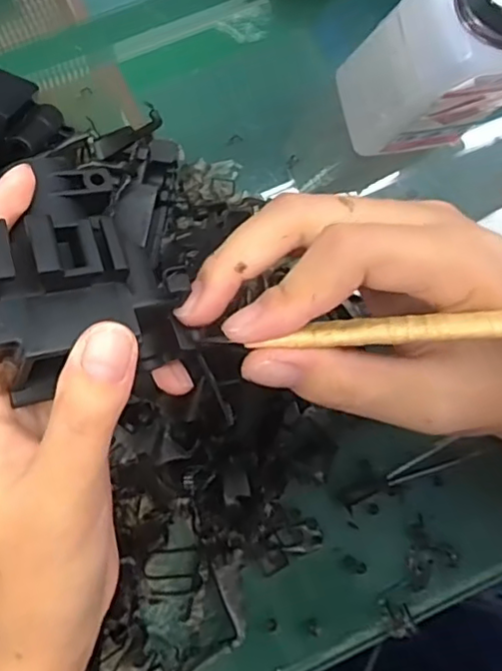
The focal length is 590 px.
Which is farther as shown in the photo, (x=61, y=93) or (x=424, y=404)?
(x=61, y=93)

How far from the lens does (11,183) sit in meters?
0.160

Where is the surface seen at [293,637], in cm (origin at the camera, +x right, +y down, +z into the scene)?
(1.2, 12.8, 32.4)

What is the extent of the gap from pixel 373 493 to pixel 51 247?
22.6 cm

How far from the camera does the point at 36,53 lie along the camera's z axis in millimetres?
570

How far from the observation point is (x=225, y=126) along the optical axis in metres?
0.803

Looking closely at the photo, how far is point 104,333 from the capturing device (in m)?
0.155

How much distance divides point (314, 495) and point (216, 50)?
643 mm

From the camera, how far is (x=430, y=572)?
1.104 feet

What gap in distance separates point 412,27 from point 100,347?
0.197m

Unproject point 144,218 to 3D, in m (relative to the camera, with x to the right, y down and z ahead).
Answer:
(-0.050, -0.056, 0.267)

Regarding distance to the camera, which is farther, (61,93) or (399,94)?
(61,93)

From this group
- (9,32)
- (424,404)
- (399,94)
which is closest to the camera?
(424,404)

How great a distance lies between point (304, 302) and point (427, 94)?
0.472ft

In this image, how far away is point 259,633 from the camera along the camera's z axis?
1.056 feet

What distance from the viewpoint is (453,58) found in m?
0.239

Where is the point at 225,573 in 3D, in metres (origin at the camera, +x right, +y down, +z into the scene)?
(-0.018, 0.102, 0.314)

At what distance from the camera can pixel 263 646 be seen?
32.3cm

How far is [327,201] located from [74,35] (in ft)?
1.742

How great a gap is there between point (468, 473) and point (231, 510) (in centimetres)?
11.8

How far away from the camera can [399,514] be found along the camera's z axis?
0.334 meters

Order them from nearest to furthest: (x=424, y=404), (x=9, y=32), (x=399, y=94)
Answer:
(x=424, y=404), (x=399, y=94), (x=9, y=32)
